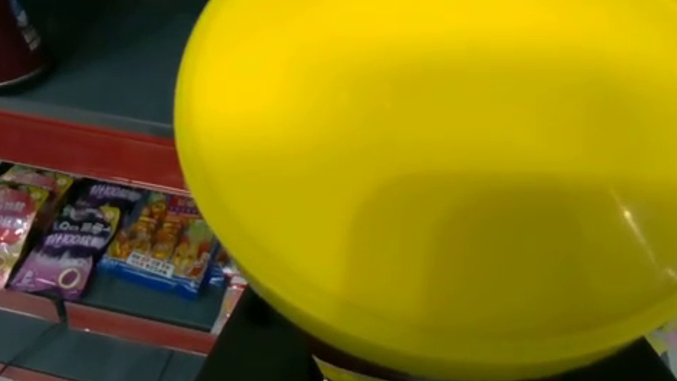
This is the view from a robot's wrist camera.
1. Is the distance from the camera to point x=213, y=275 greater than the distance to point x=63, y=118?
yes
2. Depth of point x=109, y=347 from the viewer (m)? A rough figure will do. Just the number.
1.07
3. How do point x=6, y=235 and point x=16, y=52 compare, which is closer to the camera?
point x=16, y=52
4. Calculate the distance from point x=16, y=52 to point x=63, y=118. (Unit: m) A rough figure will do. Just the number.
0.06
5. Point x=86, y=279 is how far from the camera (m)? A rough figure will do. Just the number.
0.73
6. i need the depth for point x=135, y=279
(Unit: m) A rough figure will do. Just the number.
0.72
